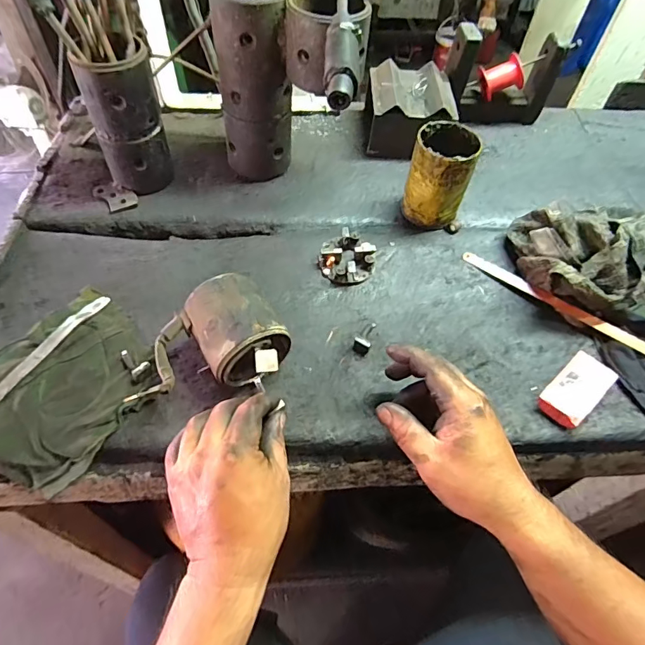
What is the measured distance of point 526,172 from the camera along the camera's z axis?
0.666 metres

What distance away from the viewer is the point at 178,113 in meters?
0.687

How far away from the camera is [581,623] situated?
34.9 cm

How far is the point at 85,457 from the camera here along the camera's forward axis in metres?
0.421

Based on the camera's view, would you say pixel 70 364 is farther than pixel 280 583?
No

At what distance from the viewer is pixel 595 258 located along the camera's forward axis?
0.485m

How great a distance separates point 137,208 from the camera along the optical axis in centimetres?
58.6

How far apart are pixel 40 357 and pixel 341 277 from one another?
32.8 cm

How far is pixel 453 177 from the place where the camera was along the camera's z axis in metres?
0.513

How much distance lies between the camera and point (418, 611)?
3.226 ft

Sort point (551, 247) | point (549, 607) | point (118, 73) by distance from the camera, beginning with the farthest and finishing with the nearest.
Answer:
point (551, 247) > point (118, 73) > point (549, 607)

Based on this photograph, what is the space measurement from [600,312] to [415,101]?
37.3cm

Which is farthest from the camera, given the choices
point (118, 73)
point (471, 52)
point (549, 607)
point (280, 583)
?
point (280, 583)

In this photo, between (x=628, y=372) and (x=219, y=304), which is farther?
(x=628, y=372)

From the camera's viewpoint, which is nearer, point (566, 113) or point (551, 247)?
point (551, 247)

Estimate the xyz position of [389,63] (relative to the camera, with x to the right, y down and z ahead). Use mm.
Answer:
(99, -388, 631)

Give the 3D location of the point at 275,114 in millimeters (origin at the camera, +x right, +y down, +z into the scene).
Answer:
(-59, -264, 541)

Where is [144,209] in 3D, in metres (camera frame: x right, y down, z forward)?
(-0.236, -0.153, 0.586)

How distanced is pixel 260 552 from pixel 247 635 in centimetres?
5.2

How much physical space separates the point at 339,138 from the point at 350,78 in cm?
35.1

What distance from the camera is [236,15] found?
439 mm

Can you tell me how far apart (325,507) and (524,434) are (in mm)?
710

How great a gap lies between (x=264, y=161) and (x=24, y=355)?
360 mm
